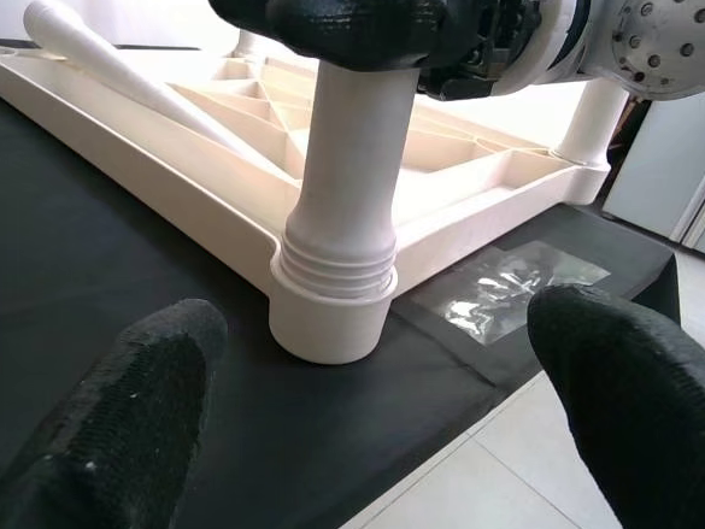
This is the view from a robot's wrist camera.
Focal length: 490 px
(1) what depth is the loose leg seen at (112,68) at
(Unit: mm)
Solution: ~351 millimetres.
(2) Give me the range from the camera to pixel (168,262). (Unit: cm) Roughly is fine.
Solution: ~24 centimetres.
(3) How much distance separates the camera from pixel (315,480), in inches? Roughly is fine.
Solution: ~6 inches.
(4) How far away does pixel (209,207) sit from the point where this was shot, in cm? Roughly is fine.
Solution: ~24 centimetres.
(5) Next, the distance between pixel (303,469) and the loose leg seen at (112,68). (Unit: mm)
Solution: ~322 millimetres.
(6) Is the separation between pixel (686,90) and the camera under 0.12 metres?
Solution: No.
